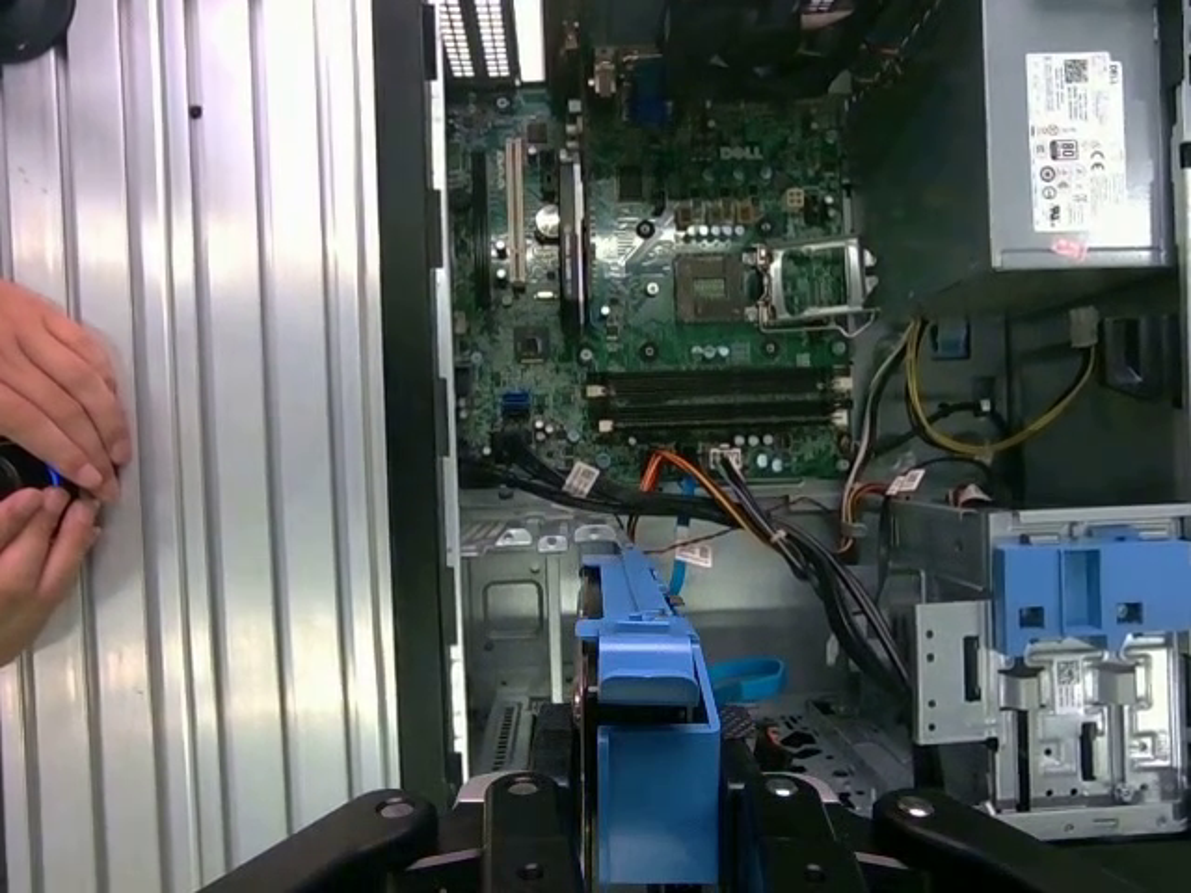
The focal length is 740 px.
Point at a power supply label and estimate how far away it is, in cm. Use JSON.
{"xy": [1076, 88], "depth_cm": 31.8}
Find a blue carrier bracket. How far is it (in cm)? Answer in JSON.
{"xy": [1106, 586], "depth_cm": 30.8}
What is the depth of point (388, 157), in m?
0.292
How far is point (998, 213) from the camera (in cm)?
31.8
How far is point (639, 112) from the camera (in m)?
0.450
